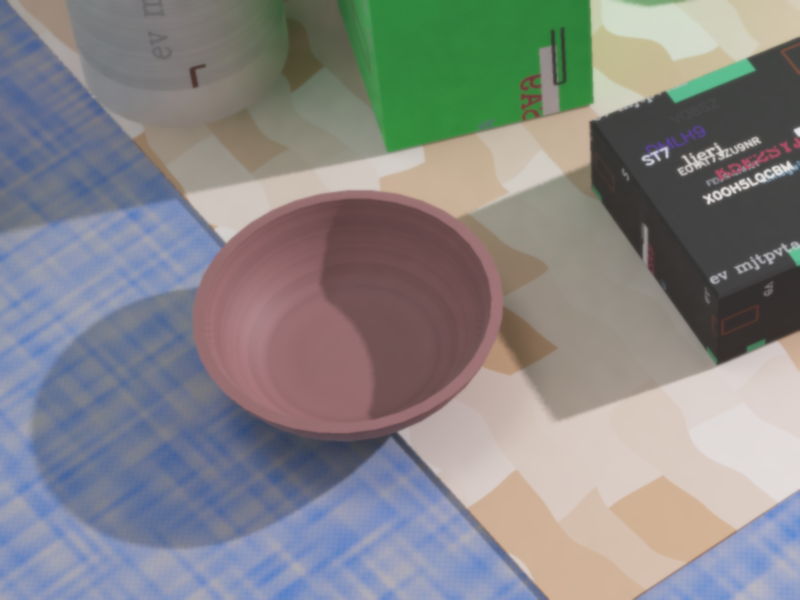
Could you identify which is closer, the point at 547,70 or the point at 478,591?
the point at 478,591

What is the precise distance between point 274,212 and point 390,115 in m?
0.051

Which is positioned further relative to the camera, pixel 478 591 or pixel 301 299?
pixel 301 299

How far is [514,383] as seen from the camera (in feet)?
2.299

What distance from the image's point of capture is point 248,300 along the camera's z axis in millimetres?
710

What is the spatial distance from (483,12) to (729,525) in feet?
0.504

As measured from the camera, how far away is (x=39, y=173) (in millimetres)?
762

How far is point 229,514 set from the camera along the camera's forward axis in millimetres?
683

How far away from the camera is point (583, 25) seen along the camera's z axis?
73.5 cm

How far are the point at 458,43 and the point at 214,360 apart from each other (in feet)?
0.373

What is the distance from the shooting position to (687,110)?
71.7cm

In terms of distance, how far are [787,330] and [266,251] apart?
13.7 cm

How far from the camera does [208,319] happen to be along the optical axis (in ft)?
2.279

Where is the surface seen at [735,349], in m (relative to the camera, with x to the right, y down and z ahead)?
(0.086, 0.013, 0.697)

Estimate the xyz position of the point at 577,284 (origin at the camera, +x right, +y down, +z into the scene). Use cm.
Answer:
(4.7, -0.4, 72.0)

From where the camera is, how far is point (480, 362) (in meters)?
0.676

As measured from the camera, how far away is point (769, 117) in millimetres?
714

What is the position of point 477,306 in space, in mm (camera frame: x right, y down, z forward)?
(20, 2, 698)

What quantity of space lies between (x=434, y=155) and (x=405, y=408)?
3.61 inches

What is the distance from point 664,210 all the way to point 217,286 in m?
0.116
